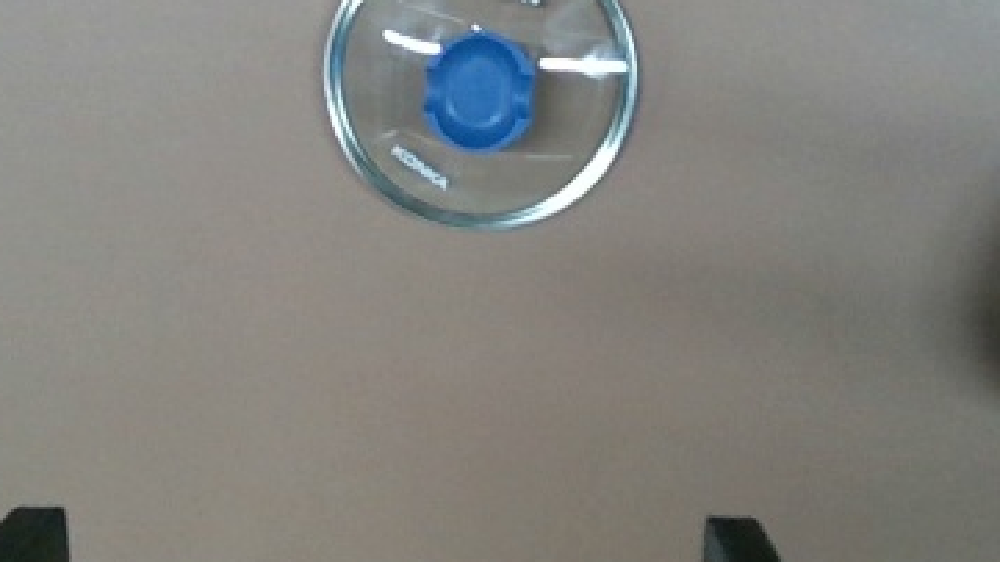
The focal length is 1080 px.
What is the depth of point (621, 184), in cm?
61.4
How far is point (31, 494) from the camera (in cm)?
66.3
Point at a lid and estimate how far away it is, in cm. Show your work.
Position in the image: (480, 78)
Edge pixels: (325, 76), (635, 76)
Span in pixels = 635 - 325 = 310 px
Actual span ≈ 17.3 cm
Distance = focal length · actual span / span in pixels = 1080 · 17.3 / 310 = 60.3 cm
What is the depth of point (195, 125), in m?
0.613
